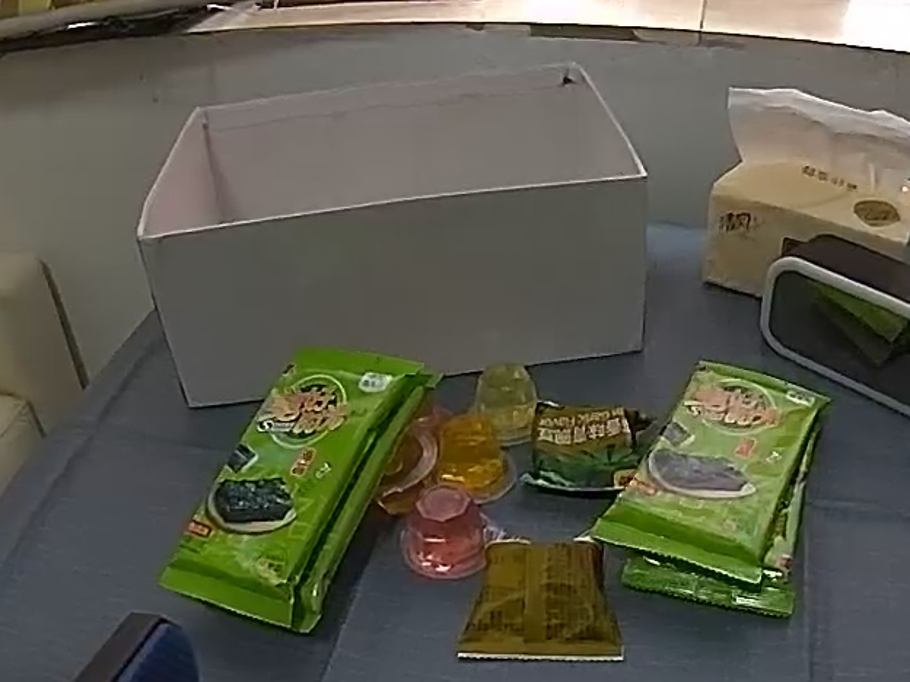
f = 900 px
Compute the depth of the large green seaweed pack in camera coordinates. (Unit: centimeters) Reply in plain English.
Looks like 40.2 cm.
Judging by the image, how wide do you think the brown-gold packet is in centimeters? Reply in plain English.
Somewhere near 5.9 cm.
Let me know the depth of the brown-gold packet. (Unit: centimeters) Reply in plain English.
38.9 cm, roughly.
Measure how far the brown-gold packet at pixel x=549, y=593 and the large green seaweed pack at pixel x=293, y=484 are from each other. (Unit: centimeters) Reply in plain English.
~12.8 cm
